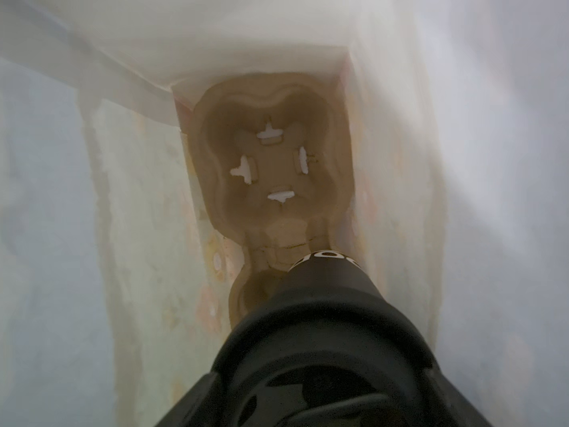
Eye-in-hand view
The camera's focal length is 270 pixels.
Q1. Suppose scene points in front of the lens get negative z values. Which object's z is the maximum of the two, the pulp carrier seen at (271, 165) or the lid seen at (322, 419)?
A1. the lid

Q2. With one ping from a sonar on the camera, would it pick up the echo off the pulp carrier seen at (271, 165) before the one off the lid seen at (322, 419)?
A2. no

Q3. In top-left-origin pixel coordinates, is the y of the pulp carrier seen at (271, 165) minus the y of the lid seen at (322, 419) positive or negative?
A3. negative

